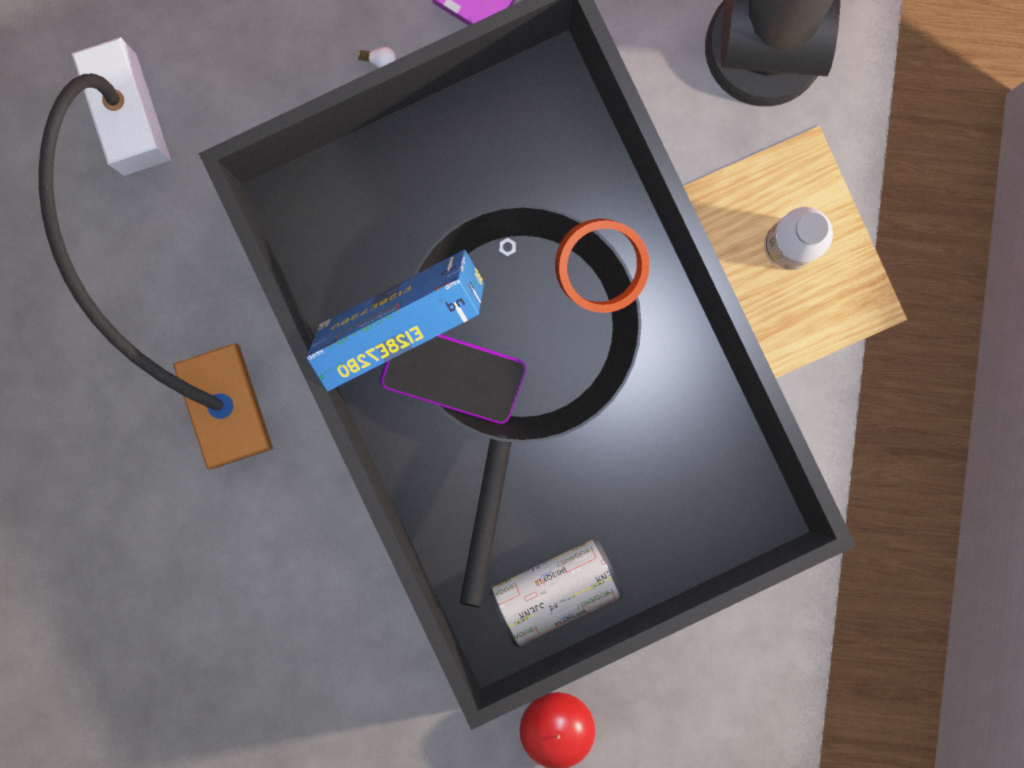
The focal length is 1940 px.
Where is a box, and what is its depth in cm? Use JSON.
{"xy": [396, 320], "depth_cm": 179.8}
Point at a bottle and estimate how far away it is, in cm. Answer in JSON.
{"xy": [798, 238], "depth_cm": 185.6}
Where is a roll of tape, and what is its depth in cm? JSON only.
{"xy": [635, 283], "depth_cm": 193.7}
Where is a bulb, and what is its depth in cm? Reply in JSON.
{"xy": [378, 56], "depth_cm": 198.6}
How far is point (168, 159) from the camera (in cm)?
199.5
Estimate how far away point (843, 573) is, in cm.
277.6
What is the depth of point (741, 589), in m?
1.821
